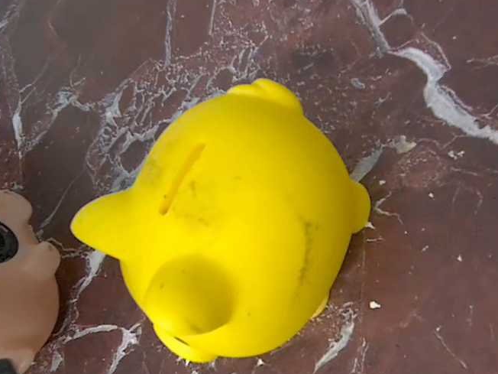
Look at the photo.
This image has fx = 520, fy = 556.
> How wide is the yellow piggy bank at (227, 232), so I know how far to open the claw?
roughly 99 millimeters
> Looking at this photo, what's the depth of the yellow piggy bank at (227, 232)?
roughly 202 millimeters
